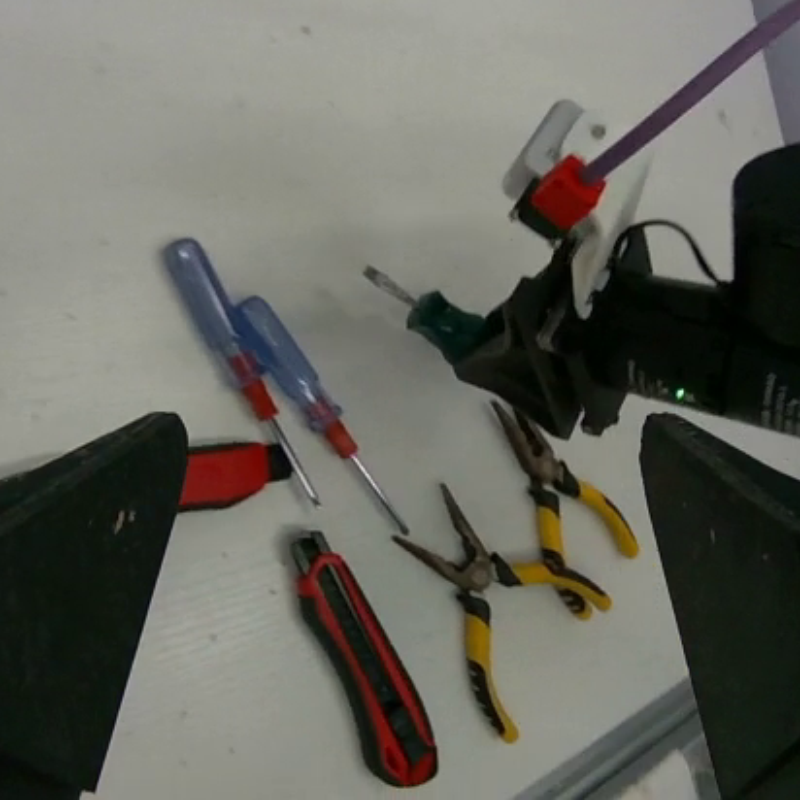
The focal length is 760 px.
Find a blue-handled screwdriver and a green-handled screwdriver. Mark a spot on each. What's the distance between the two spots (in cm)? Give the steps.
Blue-handled screwdriver: pixel (265, 334), depth ≈ 39.8 cm
Green-handled screwdriver: pixel (437, 319), depth ≈ 40.6 cm
Difference in the image plane ≈ 9.1 cm
Depth difference = 40.6 - 39.8 = 0.8 cm
Distance = √(difference in the image plane² + depth difference²) = √(9.1² + 0.8²) = 9.1 cm
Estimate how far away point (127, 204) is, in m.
0.380
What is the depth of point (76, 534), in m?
0.107
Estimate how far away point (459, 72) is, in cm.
52.2
